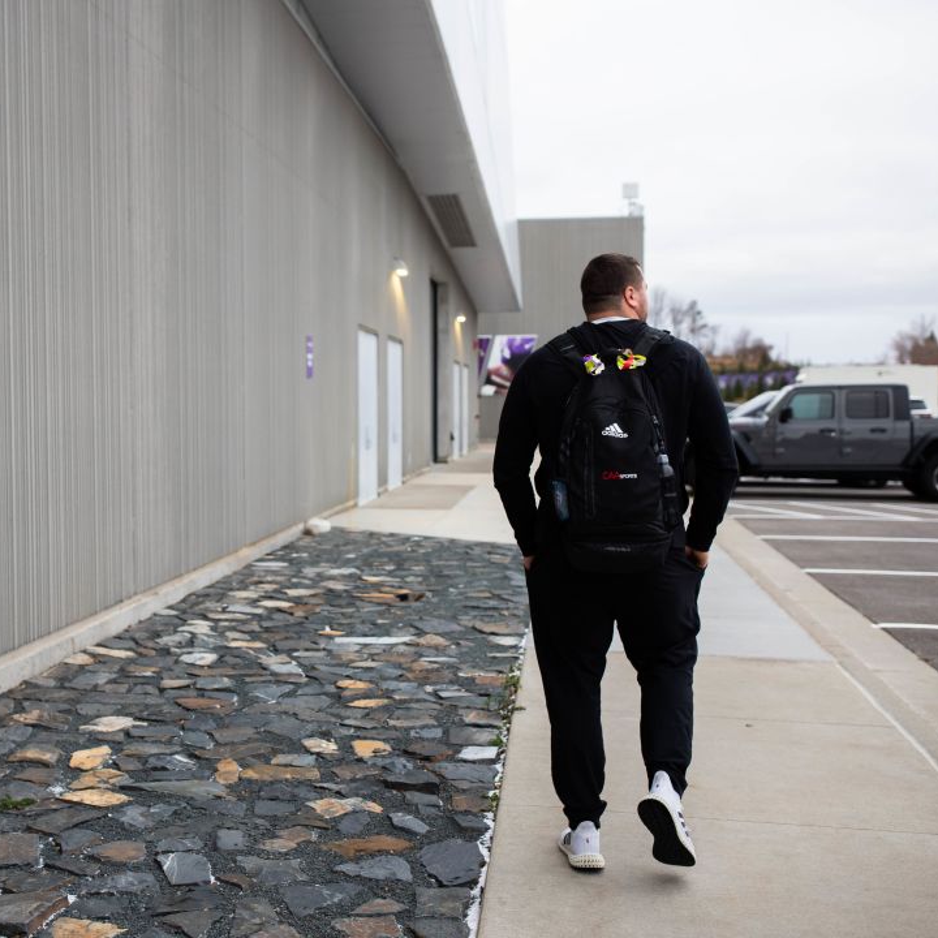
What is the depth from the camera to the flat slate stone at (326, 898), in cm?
344.5
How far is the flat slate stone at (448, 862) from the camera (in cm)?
371.9
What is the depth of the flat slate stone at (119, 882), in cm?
352.5
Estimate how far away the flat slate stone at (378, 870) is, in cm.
365.0
